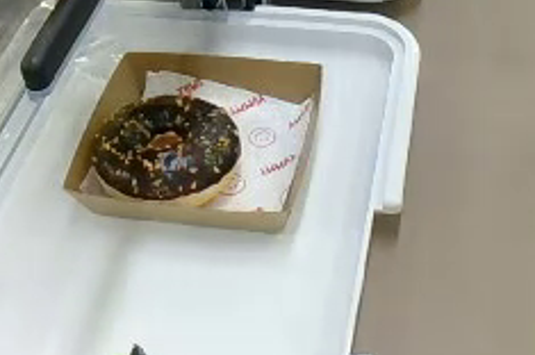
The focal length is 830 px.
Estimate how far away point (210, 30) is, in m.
0.601
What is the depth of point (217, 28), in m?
0.602
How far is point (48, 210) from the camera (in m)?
0.507
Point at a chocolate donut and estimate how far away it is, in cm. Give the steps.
Position in the image: (165, 149)
Edge pixels: (96, 141), (238, 157)
Span in pixels = √((238 - 96)² + (157 - 141)²) = 143 px
Actual span ≈ 9.3 cm
Depth = focal length × actual span / span in pixels = 830 × 9.3 / 143 = 54.0 cm
